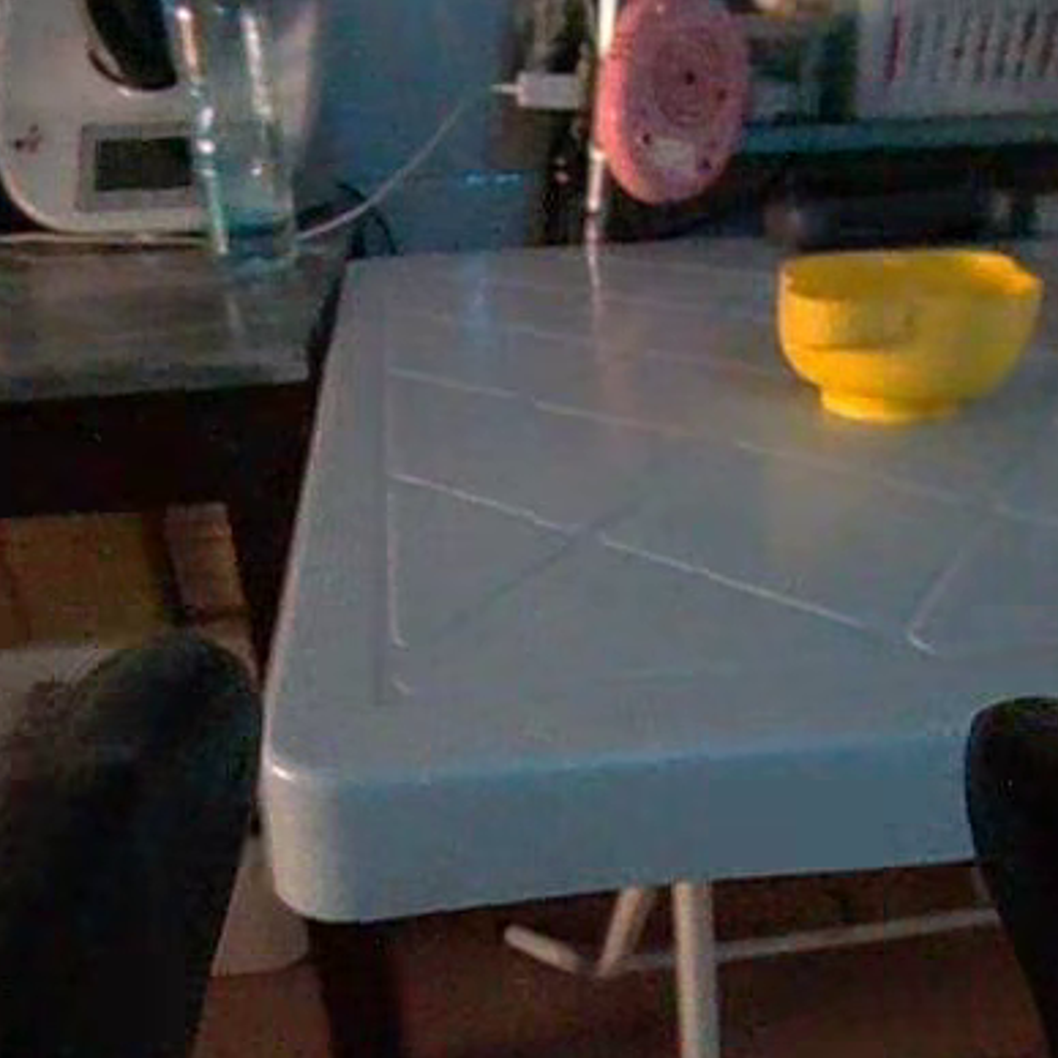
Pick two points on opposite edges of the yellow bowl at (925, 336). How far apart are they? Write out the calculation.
True size ≈ 9.7 cm
Opposite edges: (781, 336), (1029, 336)
Apparent size = 1029 − 781 = 248 px
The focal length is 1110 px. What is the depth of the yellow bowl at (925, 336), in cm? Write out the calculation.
Depth = focal length × true size ÷ apparent size = 1110 × 9.7 ÷ 248 = 43.4 cm
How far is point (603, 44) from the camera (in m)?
0.79
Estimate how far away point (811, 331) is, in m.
0.42
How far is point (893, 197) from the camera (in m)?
0.81
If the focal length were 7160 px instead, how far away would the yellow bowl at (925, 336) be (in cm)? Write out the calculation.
Depth = focal length × true size ÷ apparent size = 7160 × 9.7 ÷ 248 = 280.0 cm
